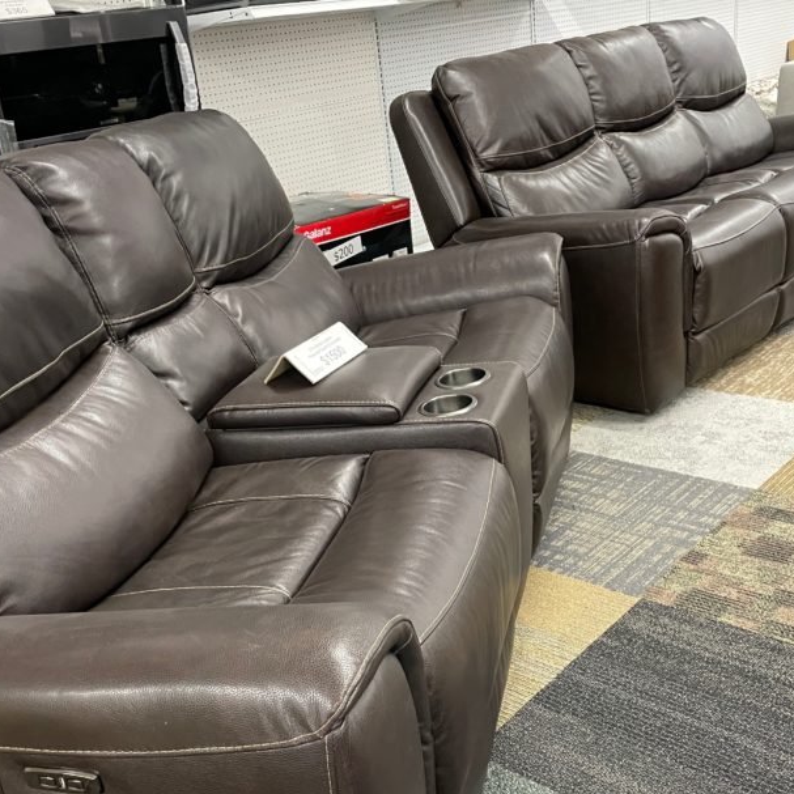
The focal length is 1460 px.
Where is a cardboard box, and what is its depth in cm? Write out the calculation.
Position in the image: (353, 225)
Edges: (293, 216), (412, 234)
Size in pixels = sqrt((412 - 293)**2 + (234 - 216)**2) = 120 px
Real size ~ 33.8 cm
Distance = focal length * real size / size in pixels = 1460 * 33.8 / 120 = 411.2 cm
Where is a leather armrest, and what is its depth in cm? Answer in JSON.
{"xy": [110, 679], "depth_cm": 171.1}
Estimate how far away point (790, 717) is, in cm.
235.5
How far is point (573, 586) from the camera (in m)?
2.750
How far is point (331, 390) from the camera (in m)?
2.552
